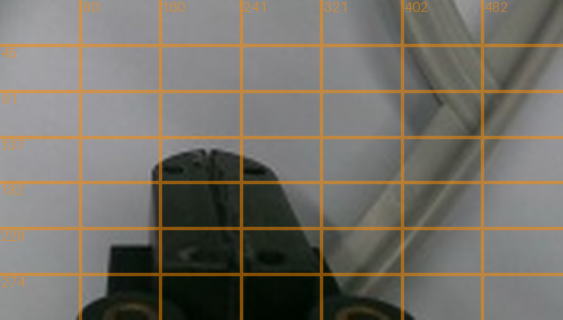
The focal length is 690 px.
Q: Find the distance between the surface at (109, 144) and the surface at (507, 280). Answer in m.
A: 0.069
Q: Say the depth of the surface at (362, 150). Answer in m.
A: 0.122
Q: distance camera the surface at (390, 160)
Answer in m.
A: 0.123
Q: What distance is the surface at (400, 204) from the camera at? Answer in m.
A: 0.104
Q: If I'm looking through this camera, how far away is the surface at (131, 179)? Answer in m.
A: 0.113
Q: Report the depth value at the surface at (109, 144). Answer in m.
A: 0.114
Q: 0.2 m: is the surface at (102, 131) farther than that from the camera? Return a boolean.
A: false
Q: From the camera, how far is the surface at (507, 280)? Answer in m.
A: 0.122
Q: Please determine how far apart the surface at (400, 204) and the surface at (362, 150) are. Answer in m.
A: 0.020
